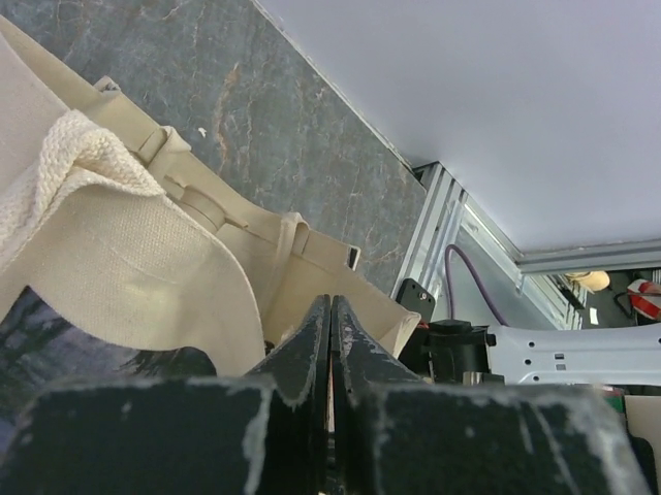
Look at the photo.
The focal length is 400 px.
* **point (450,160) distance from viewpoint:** 0.663 metres
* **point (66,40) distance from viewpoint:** 0.352 metres
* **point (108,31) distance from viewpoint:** 0.375 metres
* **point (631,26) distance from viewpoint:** 0.411 metres
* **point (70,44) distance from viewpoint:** 0.353 metres
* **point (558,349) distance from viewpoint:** 0.396 metres
